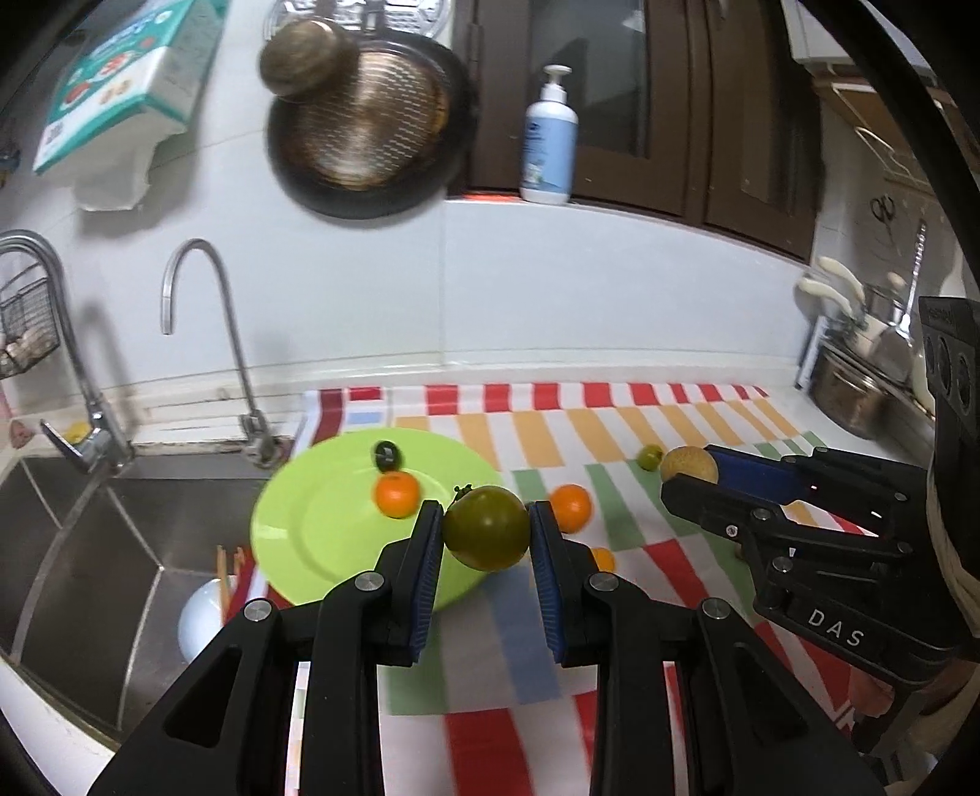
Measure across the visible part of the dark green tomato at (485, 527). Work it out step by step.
True size ~ 2.8 cm
Edges: (483, 486), (489, 571)
Size in the image = sqrt((489 - 483)**2 + (571 - 486)**2) = 85 px
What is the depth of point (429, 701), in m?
0.180
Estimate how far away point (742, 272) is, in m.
0.462
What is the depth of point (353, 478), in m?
0.340
